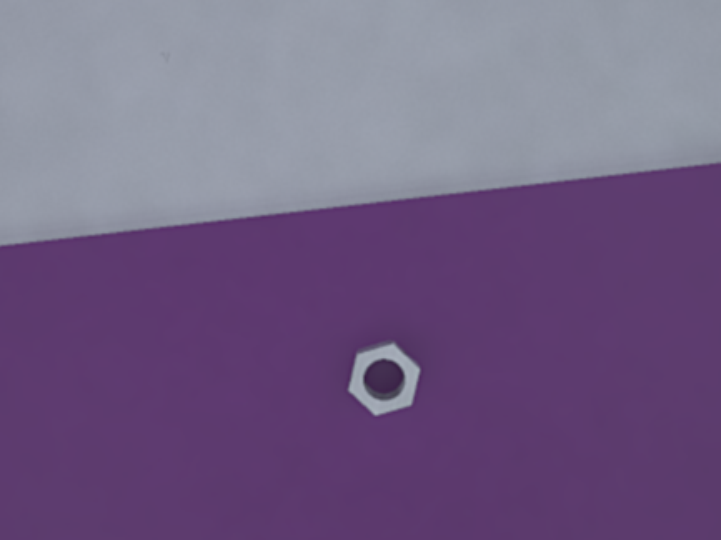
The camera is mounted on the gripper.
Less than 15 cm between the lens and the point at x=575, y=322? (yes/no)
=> No.
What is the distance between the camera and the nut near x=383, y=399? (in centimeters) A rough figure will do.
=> 19 cm.
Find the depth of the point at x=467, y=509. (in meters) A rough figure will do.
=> 0.20 m.
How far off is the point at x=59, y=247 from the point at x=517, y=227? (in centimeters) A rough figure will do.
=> 12 cm.
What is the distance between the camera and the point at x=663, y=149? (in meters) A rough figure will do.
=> 0.19 m.
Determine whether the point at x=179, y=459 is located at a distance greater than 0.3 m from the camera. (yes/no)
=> No.
